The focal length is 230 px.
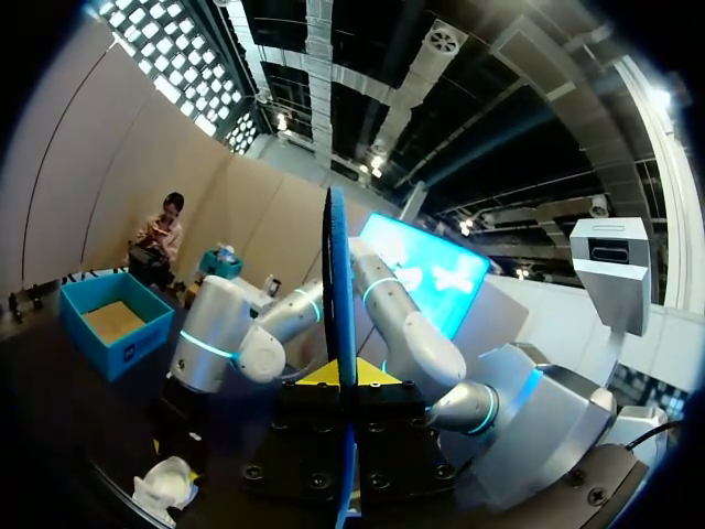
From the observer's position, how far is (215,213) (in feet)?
7.638

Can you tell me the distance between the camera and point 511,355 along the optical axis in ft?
1.373

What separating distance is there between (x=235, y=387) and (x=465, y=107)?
517.3cm

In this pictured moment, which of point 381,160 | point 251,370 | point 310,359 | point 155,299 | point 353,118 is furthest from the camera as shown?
point 381,160

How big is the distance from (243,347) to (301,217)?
2.069 meters

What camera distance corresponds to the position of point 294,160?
749.2cm

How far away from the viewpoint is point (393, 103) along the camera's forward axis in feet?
12.313

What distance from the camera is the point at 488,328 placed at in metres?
2.088

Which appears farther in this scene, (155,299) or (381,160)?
(381,160)

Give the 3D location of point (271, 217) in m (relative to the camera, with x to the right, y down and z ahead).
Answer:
(-0.838, -0.550, 2.321)

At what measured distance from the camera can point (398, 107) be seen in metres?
3.831

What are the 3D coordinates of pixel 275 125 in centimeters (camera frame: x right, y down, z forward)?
(-262.8, -507.2, 673.3)

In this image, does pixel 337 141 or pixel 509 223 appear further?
pixel 337 141

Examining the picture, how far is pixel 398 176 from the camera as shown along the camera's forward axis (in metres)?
7.115

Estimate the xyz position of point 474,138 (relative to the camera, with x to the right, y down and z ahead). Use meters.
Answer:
(2.601, -2.772, 3.841)

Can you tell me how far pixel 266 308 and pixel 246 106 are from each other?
6947 mm

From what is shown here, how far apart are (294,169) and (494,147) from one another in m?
6.368

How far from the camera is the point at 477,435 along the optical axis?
1.222 feet

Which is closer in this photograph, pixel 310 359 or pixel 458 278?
pixel 458 278

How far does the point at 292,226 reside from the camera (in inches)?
91.01

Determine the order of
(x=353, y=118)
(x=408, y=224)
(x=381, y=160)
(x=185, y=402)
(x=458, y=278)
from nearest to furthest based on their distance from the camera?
(x=185, y=402)
(x=458, y=278)
(x=408, y=224)
(x=353, y=118)
(x=381, y=160)

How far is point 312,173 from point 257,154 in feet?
7.426

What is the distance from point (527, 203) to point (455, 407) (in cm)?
645.7
